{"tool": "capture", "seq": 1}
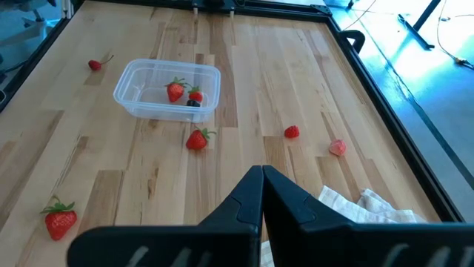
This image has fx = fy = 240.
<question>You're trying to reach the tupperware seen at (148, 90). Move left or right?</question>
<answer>left</answer>
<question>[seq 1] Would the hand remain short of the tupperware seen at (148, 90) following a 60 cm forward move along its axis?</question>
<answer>no</answer>
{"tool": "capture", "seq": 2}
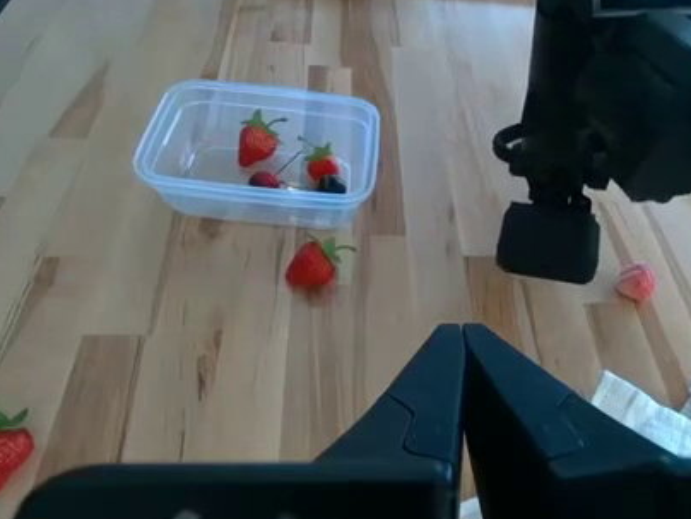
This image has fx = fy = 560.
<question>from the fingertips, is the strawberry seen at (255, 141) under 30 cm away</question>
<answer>no</answer>
